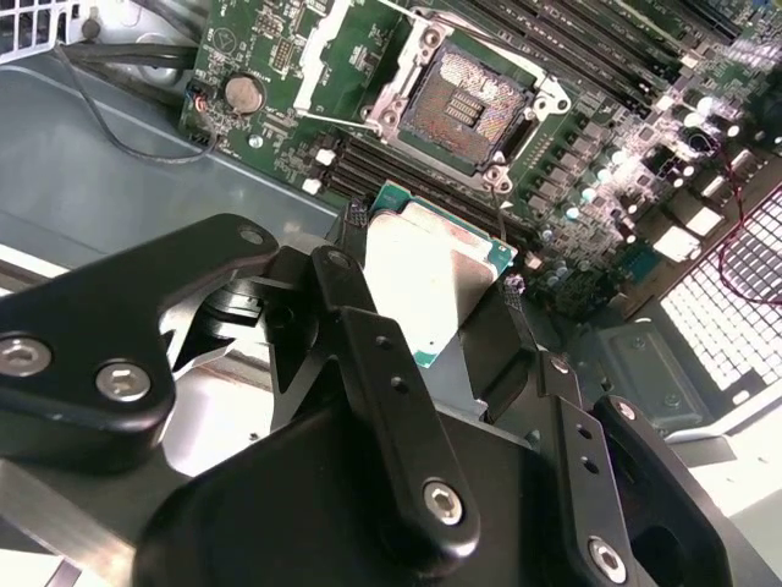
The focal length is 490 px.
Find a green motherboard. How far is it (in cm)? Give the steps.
Pixel: (568, 116)
Opposite edges: (238, 158), (765, 158)
Span in pixels = 765 - 238 = 527 px
Actual span: about 30.6 cm
Depth = focal length * actual span / span in pixels = 490 * 30.6 / 527 = 28.5 cm
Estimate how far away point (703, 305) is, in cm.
27.4
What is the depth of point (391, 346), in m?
0.091
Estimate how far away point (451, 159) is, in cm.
29.1
